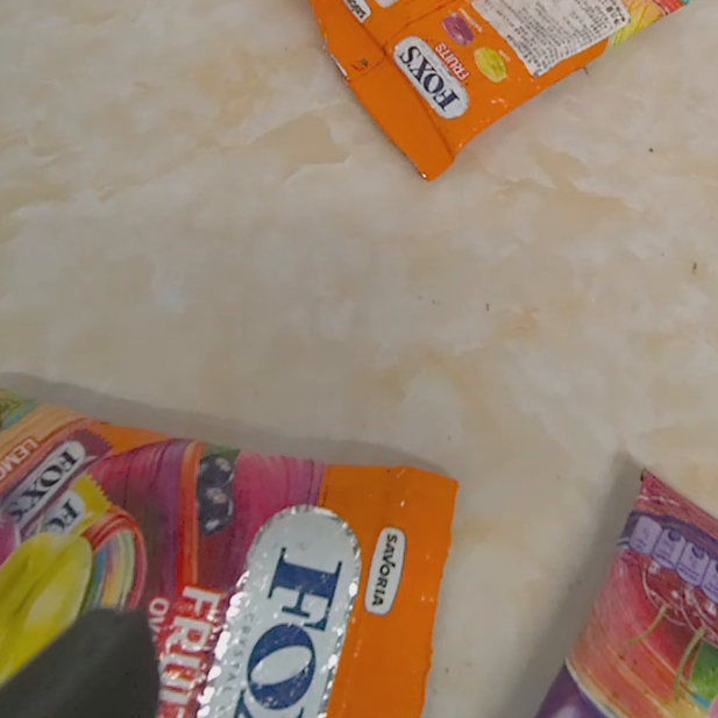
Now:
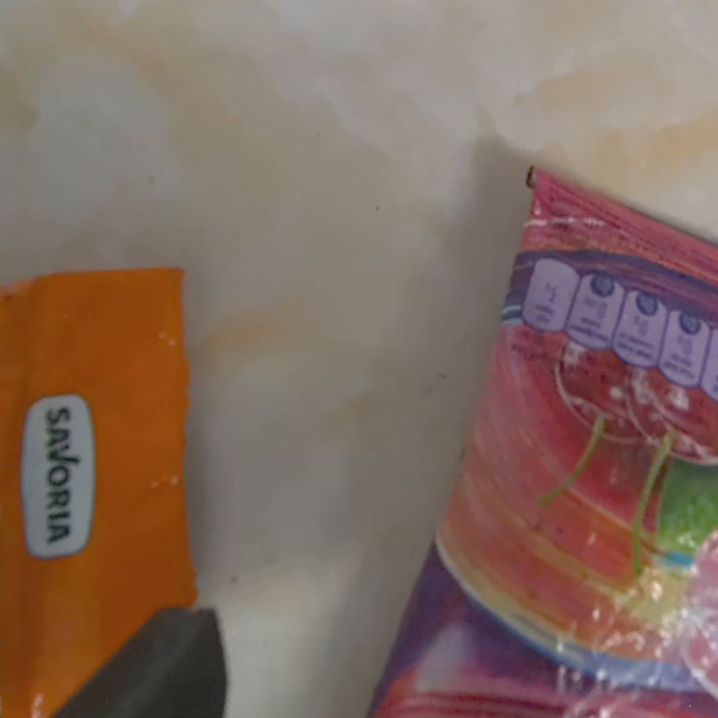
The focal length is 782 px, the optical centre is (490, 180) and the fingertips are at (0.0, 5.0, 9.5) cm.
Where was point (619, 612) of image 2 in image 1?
out of view
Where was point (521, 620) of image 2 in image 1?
[608, 709]
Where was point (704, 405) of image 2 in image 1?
out of view
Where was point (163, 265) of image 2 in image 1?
[451, 478]
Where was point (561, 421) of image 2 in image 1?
[642, 602]
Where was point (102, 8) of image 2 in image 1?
[444, 351]
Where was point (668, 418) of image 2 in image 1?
[703, 617]
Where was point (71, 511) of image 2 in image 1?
[386, 591]
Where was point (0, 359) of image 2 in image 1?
[377, 501]
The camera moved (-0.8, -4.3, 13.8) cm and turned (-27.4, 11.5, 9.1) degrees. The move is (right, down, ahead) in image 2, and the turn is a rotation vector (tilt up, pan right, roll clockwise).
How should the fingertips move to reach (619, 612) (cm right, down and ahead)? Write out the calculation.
Match in image 1: out of view, so can't triangulate
Depth ≈ 12.7 cm
Right of the camera ≈ 2.1 cm
Down from the camera ≈ 6.5 cm
From the fingertips = (right, down, depth) - fingertips = (2.1, 6.5, 12.7) - (0.0, 5.0, 9.5) = (2.1, 1.5, 3.2) cm
If I closed now, would that point be between the fingertips? no
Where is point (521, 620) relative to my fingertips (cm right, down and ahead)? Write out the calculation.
Match in image 1: (608, 709)
Lens distortion: small
Without the rotation = (608, 709) rotated by (27.4, -11.5, -9.1) degrees = (483, 260)
Disparity in y = 260 - 620 = -360 px
Pixels from centre = 260 - 180 = 80 px
Depth = (focal length · move down - pixels from centre · move ahead) / disparity = (782 · (-4.3) - 80 · 13.8) / (-360) = (-3362.6 - 1104) / (-360) = -4466.6 / (-360) = 12.4 cm
Right of the camera ≈ 0.5 cm
Down from the camera ≈ 6.5 cm
From the fingertips = (right, down, depth) - fingertips = (0.5, 6.5, 12.4) - (0.0, 5.0, 9.5) = (0.5, 1.5, 2.9) cm
If I closed now, would that point be between the fingertips? no
